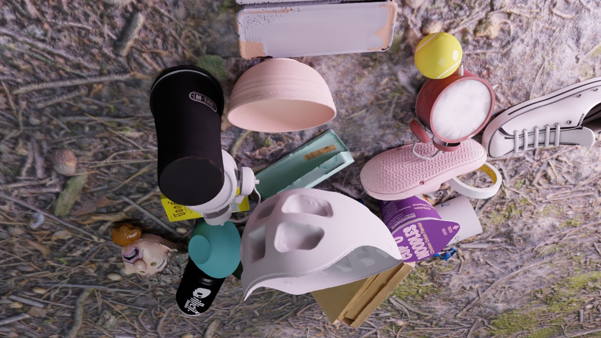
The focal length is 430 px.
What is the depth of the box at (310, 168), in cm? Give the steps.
Edge pixels: (261, 194), (344, 143)
Physical span across the view ≈ 17.2 cm
Span in pixels = √((344 - 261)² + (194 - 143)²) = 97 px
Distance = focal length × physical span / span in pixels = 430 × 17.2 / 97 = 76.2 cm
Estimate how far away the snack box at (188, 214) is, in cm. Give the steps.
Edge pixels: (163, 206), (249, 209)
Physical span across the view ≈ 15.6 cm
Span in pixels = √((249 - 163)² + (209 - 206)²) = 86 px
Distance = focal length × physical span / span in pixels = 430 × 15.6 / 86 = 78.0 cm
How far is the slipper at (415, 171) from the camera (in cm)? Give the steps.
Edge pixels: (361, 183), (485, 152)
Physical span across the view ≈ 22.3 cm
Span in pixels = √((485 - 361)² + (183 - 152)²) = 128 px
Distance = focal length × physical span / span in pixels = 430 × 22.3 / 128 = 74.9 cm
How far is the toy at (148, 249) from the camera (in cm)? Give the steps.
Edge pixels: (110, 233), (185, 266)
Physical span across the view ≈ 15.7 cm
Span in pixels = √((185 - 110)² + (266 - 233)²) = 82 px
Distance = focal length × physical span / span in pixels = 430 × 15.7 / 82 = 82.3 cm
